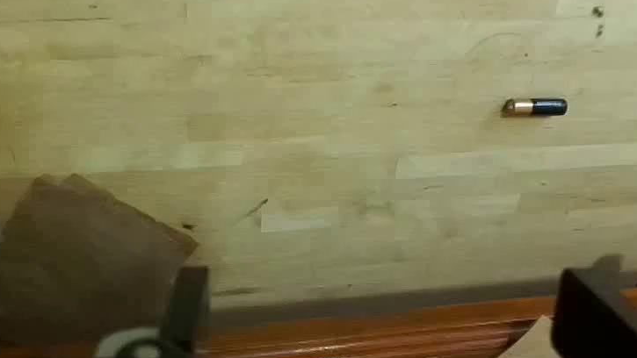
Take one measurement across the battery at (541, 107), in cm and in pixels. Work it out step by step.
True span ≈ 5.6 cm
Opposite edges: (501, 107), (568, 107)
Span in the image = 568 - 501 = 67 px
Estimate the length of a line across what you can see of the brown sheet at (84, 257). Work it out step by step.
True span ≈ 13.6 cm
Opposite edges: (40, 342), (116, 198)
Span in the image = sqrt((116 - 40)^2 + (342 - 198)^2) = 163 px
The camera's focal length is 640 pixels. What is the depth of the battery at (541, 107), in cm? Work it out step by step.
Distance = focal length * true span / span in the image = 640 * 5.6 / 67 = 53.5 cm
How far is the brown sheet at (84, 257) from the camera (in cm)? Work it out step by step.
Distance = focal length * true span / span in the image = 640 * 13.6 / 163 = 53.4 cm
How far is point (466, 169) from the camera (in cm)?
56.7
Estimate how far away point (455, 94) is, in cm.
51.9
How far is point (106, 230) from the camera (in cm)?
52.5
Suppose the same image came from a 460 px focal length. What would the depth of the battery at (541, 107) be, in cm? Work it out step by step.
Distance = focal length * true span / span in the image = 460 * 5.6 / 67 = 38.4 cm
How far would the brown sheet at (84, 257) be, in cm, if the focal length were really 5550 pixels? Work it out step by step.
Distance = focal length * true span / span in the image = 5550 * 13.6 / 163 = 463.1 cm
